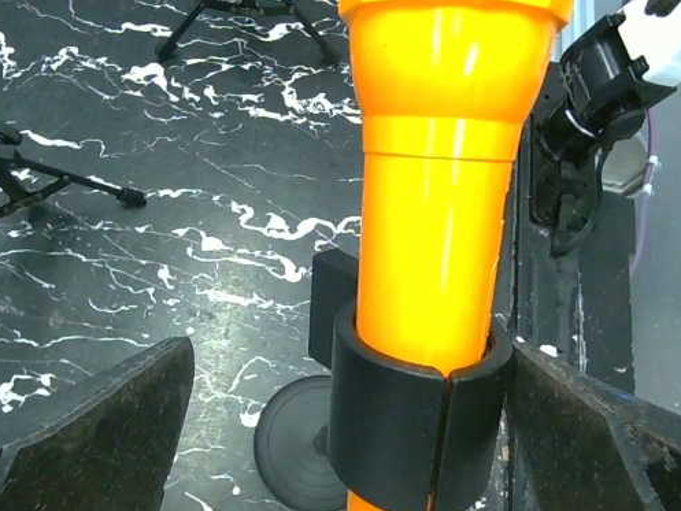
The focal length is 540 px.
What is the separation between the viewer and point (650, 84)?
0.431 metres

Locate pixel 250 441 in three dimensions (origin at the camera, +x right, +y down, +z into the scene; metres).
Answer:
(-0.074, 0.153, 0.433)

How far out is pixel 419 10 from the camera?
0.104 meters

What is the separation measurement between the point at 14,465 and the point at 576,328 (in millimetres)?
514

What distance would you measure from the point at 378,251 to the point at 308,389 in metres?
0.351

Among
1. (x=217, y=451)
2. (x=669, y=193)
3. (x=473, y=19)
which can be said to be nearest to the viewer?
(x=473, y=19)

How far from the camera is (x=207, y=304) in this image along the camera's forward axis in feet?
1.533

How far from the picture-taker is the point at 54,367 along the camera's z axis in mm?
433

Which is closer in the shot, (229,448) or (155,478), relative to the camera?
(155,478)

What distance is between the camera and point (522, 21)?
0.339ft

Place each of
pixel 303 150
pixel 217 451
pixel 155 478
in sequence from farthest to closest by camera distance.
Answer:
pixel 303 150
pixel 217 451
pixel 155 478

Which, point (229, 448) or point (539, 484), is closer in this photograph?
point (539, 484)

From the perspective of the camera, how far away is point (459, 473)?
0.397ft

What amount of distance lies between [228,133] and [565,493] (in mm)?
479

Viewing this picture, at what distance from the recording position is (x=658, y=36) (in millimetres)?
415

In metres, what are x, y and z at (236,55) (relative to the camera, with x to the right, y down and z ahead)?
(-0.106, -0.203, 0.560)

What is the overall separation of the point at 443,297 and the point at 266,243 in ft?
1.273

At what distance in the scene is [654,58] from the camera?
1.375 feet

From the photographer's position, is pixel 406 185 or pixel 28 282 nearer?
pixel 406 185

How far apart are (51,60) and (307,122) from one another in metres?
0.251

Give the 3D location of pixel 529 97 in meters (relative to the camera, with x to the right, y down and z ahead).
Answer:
(0.040, -0.033, 0.113)

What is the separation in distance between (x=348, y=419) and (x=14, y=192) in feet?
1.394

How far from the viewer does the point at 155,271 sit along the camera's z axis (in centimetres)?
47.1
